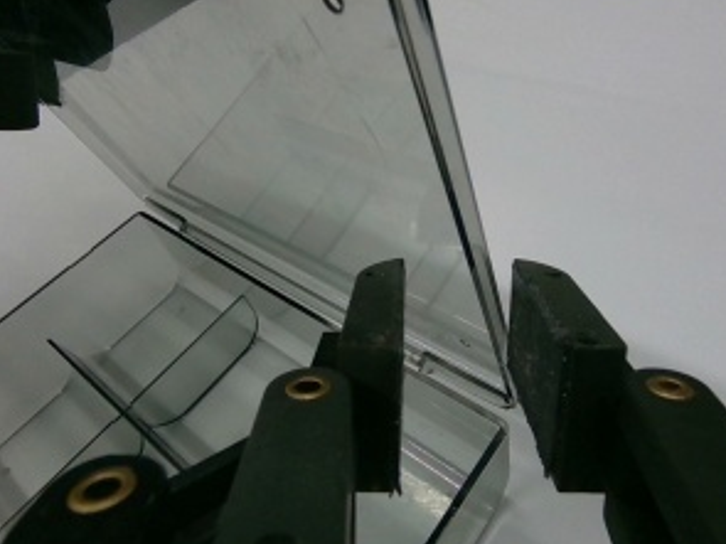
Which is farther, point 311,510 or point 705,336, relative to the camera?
point 705,336

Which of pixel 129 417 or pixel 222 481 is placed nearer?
pixel 222 481

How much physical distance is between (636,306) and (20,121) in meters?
0.218

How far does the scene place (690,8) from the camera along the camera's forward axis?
317 mm

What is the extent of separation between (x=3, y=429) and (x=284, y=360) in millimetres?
117

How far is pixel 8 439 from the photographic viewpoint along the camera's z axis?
0.765 ft

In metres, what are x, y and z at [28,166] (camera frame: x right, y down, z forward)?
(-0.230, -0.073, 0.390)

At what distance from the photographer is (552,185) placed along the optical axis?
0.820 ft

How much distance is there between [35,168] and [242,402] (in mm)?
272

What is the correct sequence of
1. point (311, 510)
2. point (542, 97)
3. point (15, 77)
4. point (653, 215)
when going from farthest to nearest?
point (542, 97), point (653, 215), point (15, 77), point (311, 510)

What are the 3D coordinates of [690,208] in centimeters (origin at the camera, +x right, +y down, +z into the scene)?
(14.3, -2.8, 22.0)

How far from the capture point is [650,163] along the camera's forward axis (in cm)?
24.3

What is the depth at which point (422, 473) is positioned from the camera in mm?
179

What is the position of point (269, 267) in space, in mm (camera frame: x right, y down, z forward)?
(-33, -2, 196)

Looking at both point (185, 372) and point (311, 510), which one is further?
point (185, 372)

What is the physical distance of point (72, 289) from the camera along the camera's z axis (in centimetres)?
22.8

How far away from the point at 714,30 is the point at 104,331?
36.7 cm

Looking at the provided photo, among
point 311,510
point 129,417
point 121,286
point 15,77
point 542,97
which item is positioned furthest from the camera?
point 542,97

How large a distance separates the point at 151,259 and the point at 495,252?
6.08 inches

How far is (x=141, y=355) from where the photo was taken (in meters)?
0.245

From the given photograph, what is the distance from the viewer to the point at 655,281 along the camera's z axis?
0.201 meters

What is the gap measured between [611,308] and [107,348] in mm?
218

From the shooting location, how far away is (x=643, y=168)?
0.793 ft
